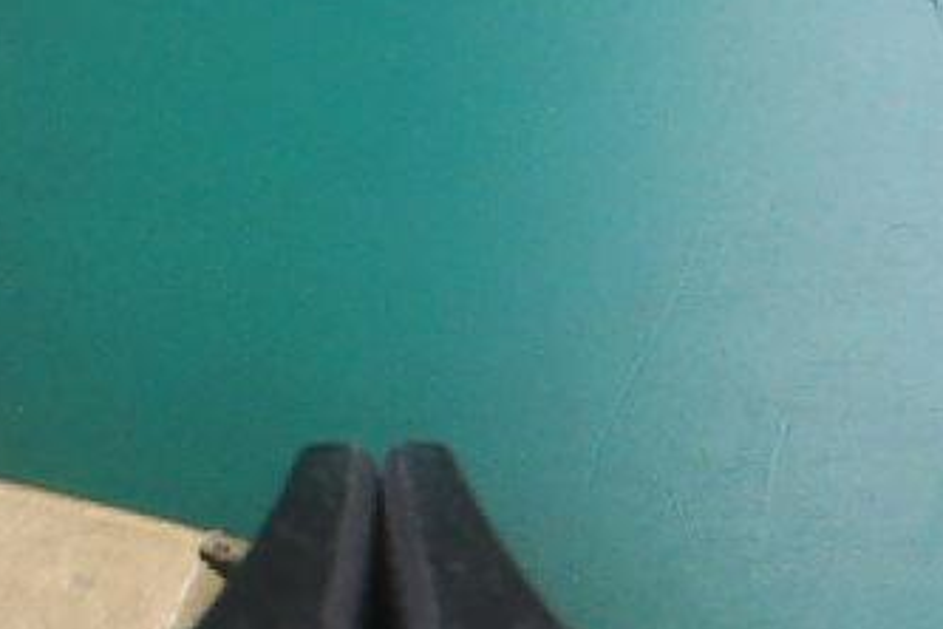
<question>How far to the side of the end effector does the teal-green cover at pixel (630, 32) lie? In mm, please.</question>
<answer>81 mm to the right.</answer>
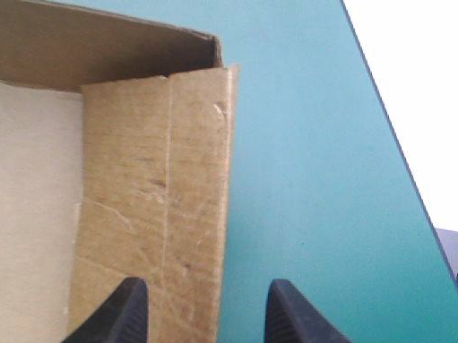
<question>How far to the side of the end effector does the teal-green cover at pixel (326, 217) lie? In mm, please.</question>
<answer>70 mm to the right.</answer>
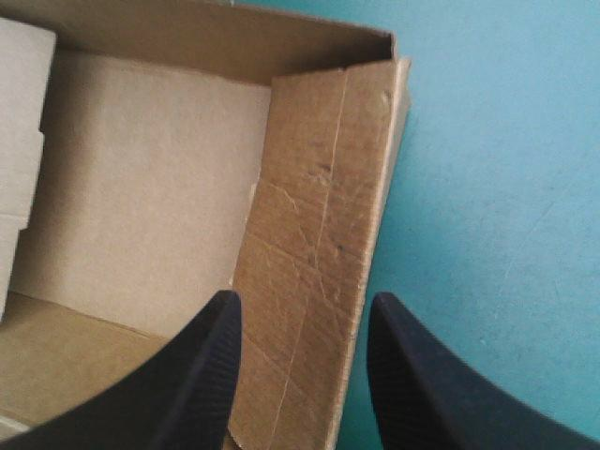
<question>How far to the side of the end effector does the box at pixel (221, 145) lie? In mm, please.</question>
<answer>51 mm to the left.</answer>
